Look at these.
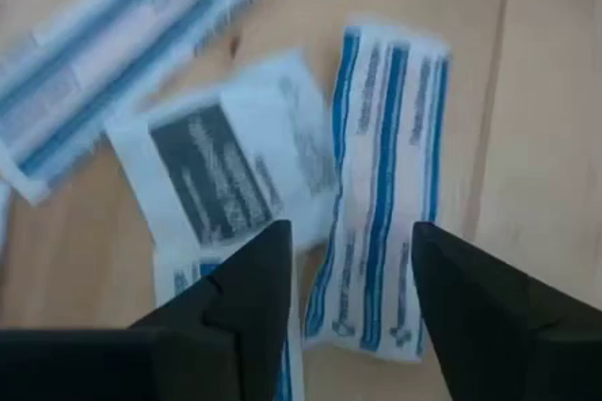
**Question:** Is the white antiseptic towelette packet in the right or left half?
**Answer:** Left

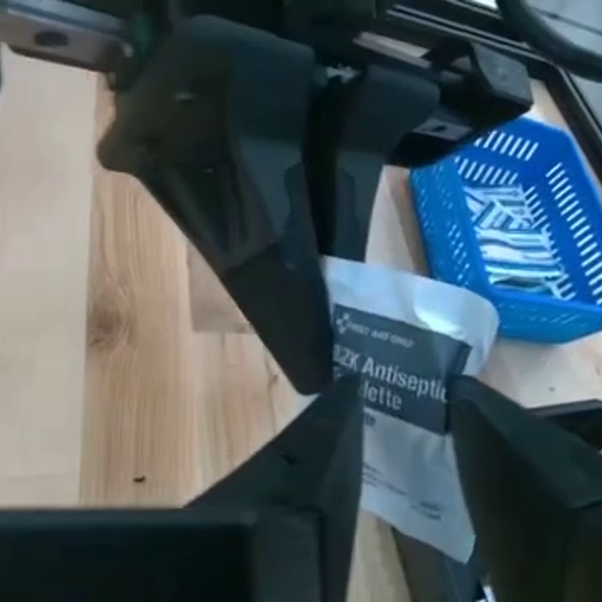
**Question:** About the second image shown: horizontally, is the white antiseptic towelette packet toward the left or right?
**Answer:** Right

